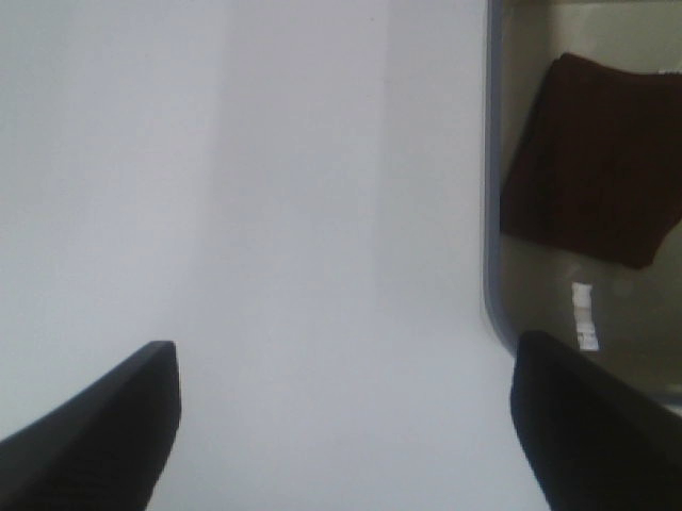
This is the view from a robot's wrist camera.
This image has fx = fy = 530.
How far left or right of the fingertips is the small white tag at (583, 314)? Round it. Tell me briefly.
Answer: 20 cm right to line up with the small white tag at (583, 314).
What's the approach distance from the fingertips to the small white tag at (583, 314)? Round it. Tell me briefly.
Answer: Approximately 27 cm.
